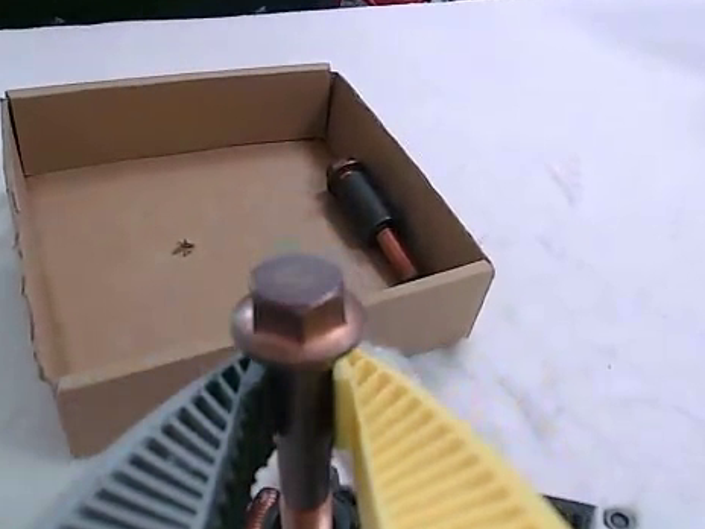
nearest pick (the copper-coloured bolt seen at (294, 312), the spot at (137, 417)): the copper-coloured bolt seen at (294, 312)
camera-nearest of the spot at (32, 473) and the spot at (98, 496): the spot at (98, 496)
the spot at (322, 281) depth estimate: 11 centimeters
